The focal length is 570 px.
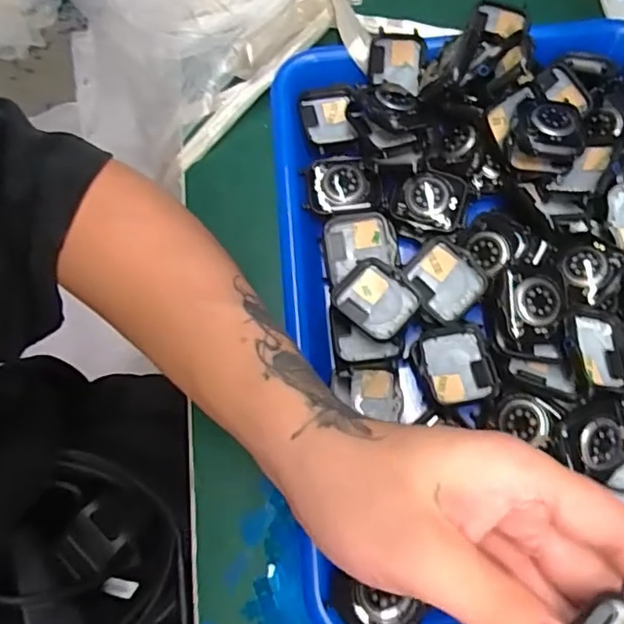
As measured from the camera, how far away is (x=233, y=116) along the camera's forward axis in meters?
0.36

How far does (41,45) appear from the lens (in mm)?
1388

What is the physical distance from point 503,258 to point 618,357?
0.262ft

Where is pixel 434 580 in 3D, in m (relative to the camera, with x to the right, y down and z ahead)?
(0.040, 0.085, 0.182)

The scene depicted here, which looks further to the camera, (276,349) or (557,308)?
(557,308)

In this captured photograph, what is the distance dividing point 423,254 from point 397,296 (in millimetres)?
29

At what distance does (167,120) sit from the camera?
388 mm

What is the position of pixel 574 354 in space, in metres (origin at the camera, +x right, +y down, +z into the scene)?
(0.132, 0.021, 0.269)

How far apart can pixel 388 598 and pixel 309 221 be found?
7.77 inches

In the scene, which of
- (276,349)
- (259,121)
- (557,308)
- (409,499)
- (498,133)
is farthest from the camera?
(259,121)

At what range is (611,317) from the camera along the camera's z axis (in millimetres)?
284

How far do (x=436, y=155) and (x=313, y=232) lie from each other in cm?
8.7

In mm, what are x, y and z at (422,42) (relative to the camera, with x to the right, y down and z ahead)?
(70, -171, 340)

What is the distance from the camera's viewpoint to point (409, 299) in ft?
1.00

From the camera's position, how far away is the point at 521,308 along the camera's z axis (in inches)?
11.01

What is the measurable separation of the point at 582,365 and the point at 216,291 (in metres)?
0.18

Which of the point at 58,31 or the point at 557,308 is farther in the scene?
the point at 58,31

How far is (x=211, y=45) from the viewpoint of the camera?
375mm

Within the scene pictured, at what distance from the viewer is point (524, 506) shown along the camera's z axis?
7.33 inches

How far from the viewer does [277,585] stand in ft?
0.99

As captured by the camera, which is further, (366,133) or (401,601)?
(366,133)

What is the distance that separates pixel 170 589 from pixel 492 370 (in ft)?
0.83

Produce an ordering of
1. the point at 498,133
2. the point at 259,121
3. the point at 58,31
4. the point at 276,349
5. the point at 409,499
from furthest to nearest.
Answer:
the point at 58,31
the point at 259,121
the point at 498,133
the point at 276,349
the point at 409,499
